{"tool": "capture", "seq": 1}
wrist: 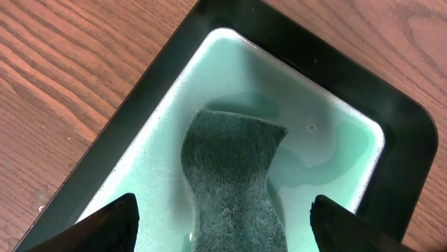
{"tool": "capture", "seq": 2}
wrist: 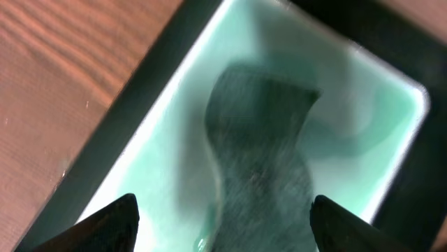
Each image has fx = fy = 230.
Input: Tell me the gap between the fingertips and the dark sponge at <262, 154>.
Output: About 4.3 cm.
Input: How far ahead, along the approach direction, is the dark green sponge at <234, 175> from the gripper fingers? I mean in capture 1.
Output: About 3.9 cm.
